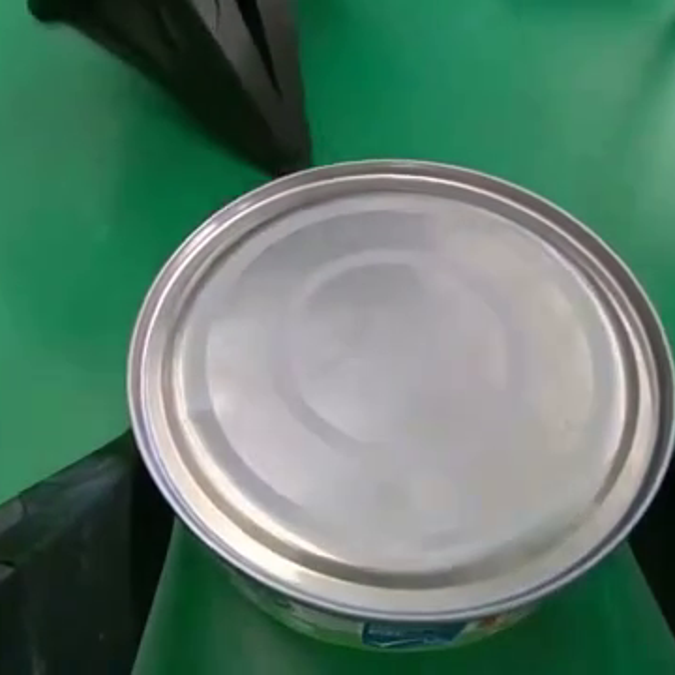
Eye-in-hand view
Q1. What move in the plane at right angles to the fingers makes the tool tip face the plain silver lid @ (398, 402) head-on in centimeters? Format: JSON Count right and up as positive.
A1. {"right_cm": -0.3, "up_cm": 1.6}

